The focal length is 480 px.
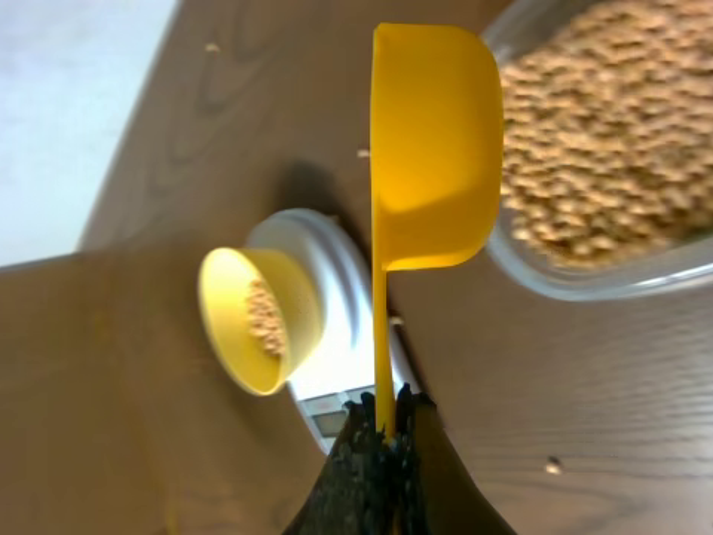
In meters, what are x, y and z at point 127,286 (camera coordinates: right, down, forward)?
(-0.394, 0.032, 0.843)

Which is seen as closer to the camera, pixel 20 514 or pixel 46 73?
pixel 46 73

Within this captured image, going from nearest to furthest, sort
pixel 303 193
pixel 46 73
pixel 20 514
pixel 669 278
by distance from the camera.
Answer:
1. pixel 669 278
2. pixel 303 193
3. pixel 46 73
4. pixel 20 514

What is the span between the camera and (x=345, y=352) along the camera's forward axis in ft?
1.240

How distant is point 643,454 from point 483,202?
0.753 ft

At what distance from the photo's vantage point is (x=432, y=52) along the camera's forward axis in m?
0.106

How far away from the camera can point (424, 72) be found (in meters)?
0.104

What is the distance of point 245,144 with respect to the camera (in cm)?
46.6

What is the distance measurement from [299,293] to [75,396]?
2.788ft

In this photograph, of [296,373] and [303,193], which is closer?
[303,193]

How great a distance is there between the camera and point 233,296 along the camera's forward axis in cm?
42.2

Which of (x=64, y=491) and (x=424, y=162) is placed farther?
(x=64, y=491)

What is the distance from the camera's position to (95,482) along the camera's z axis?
0.957 metres

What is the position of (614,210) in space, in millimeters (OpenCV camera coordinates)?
(101, -22, 184)

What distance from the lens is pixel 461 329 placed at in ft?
1.074

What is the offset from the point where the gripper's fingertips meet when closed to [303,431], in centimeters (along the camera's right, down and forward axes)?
(-5.9, 14.1, 42.2)

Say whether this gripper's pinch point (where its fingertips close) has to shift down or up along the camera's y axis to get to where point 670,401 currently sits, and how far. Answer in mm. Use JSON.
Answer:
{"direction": "down", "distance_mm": 35}

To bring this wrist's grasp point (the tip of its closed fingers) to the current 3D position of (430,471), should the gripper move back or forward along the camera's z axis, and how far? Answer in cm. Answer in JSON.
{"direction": "back", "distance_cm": 3.0}

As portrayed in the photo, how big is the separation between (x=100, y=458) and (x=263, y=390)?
782 millimetres

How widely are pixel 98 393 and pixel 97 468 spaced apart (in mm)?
146

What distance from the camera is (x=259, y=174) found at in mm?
461

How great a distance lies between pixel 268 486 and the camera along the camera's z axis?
0.620 m

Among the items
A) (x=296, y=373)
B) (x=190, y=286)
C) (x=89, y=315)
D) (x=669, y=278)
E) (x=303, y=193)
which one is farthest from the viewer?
(x=89, y=315)

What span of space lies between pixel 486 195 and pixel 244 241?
1.421 feet

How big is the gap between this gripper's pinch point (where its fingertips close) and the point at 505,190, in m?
0.146

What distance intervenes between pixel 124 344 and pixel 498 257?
914 millimetres

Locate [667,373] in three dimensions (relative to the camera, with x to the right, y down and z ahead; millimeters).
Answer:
(158, 54, 237)
